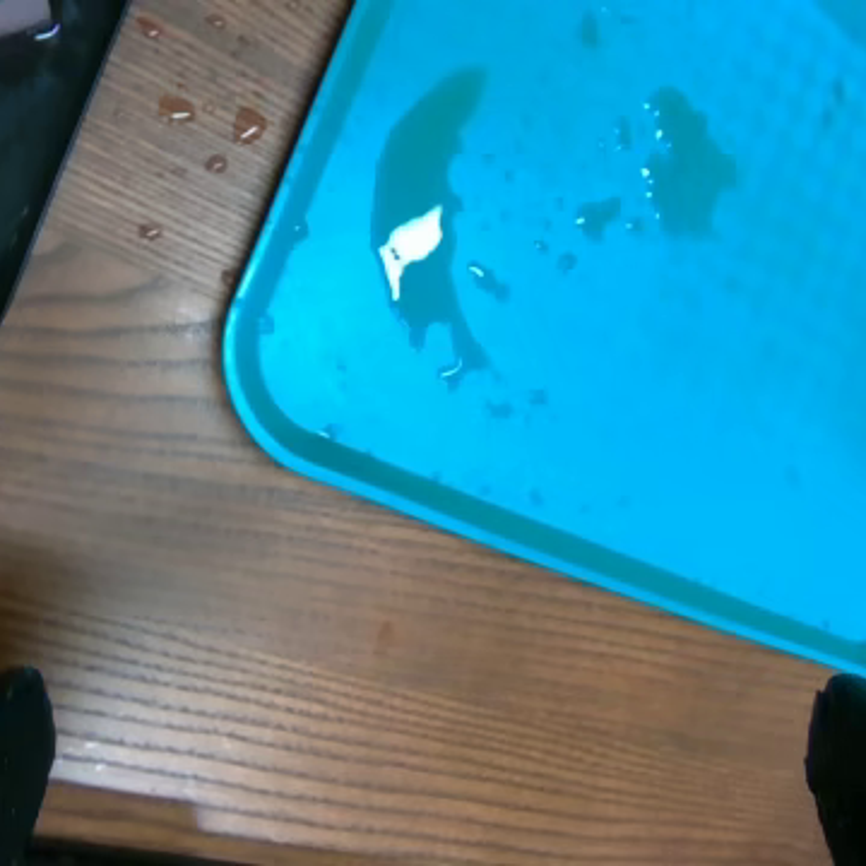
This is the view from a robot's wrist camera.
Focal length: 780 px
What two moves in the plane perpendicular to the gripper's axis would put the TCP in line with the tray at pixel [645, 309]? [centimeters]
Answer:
9.5 cm to the right; 3.0 cm down
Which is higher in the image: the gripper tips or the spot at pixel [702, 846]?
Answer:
the gripper tips
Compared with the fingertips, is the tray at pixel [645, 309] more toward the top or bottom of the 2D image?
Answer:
top
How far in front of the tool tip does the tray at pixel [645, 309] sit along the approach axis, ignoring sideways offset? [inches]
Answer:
10.4 in
